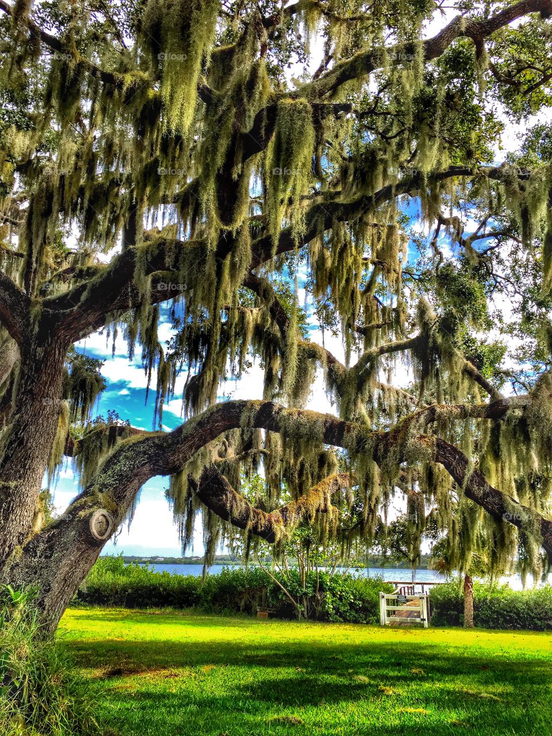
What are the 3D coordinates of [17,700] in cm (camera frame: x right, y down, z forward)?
(-164, 211, 332)

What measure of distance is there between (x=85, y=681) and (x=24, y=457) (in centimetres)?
257

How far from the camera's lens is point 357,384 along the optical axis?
7.45 metres

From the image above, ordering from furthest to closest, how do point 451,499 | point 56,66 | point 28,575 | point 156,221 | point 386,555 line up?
point 386,555
point 451,499
point 156,221
point 56,66
point 28,575

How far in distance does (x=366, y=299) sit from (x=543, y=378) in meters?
3.38

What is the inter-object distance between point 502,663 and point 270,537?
367 centimetres

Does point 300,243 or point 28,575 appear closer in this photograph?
point 28,575

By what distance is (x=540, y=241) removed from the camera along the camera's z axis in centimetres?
782

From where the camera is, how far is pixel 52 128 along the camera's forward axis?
8000 millimetres

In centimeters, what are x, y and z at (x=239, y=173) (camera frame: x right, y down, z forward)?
(-40, -212, 571)

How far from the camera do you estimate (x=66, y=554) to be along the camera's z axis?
488 centimetres

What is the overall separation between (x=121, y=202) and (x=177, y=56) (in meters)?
2.79

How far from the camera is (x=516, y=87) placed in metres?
6.60

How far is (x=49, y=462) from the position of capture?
26.0ft

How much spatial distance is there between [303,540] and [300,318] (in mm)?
7311

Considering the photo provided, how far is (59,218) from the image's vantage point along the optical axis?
7379 millimetres

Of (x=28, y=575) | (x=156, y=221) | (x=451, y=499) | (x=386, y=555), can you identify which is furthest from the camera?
(x=386, y=555)

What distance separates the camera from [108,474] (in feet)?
18.3

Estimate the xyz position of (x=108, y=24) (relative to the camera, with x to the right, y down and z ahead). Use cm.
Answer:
(-208, -426, 649)

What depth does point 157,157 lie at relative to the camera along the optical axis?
6.29m

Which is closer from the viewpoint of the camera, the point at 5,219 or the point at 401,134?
the point at 401,134

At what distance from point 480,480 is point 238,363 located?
3721mm

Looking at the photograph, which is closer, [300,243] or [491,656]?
[300,243]
